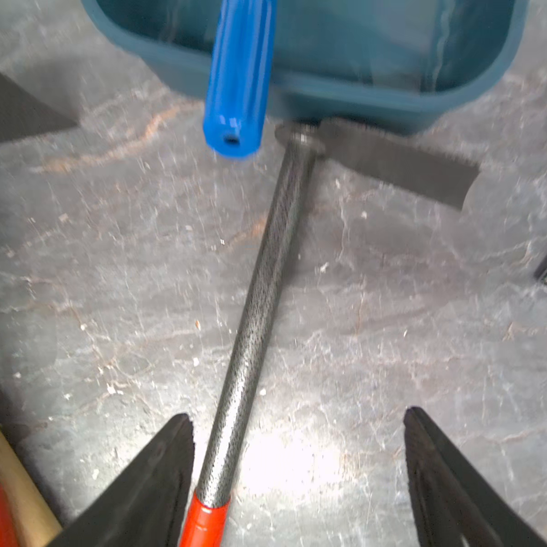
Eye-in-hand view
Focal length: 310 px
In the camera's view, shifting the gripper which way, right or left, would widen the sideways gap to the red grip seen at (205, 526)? Right.
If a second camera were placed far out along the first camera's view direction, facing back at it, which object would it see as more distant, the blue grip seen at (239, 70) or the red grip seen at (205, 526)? The blue grip.
